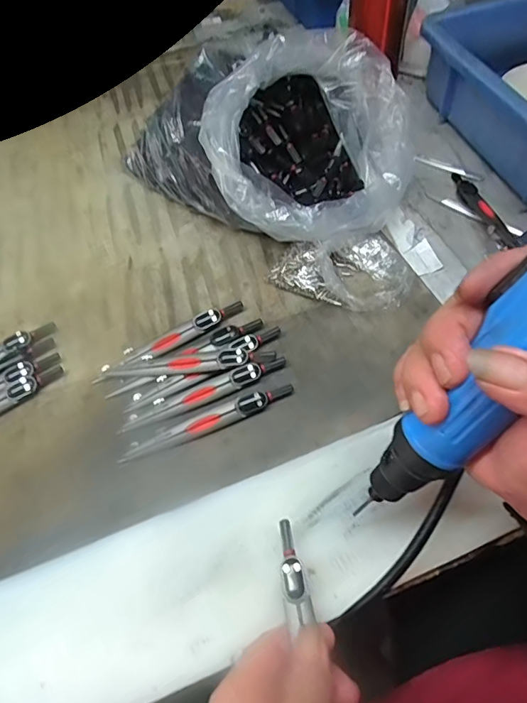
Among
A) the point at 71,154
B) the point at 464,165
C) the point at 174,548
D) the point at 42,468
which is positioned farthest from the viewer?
the point at 71,154

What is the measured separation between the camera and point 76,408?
368 millimetres

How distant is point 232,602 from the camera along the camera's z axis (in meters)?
0.28

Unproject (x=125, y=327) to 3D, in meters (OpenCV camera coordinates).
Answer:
(-0.117, -0.020, 0.403)

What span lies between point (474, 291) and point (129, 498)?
25.3 cm

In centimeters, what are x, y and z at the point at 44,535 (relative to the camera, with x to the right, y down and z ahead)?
(-14.5, 12.2, 31.5)

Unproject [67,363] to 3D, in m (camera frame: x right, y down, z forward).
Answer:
(-0.159, 0.010, 0.386)

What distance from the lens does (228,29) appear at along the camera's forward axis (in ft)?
2.14

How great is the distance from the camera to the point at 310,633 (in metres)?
0.25

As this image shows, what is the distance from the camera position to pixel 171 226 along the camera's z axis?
46.6cm

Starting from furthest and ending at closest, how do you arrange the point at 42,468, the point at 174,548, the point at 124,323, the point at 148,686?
the point at 124,323, the point at 42,468, the point at 174,548, the point at 148,686

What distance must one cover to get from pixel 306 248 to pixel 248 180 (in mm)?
76

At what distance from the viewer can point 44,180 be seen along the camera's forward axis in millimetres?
514

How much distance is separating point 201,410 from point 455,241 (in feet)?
0.89

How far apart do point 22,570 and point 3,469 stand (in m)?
0.08

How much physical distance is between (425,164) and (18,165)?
1.444ft

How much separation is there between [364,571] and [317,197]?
321 millimetres

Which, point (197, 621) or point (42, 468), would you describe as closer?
point (197, 621)

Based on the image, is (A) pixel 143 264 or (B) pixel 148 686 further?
(A) pixel 143 264

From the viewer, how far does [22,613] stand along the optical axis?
11.19 inches

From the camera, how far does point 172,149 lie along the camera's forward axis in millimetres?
427

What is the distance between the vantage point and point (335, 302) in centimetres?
39.2

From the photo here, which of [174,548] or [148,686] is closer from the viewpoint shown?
[148,686]
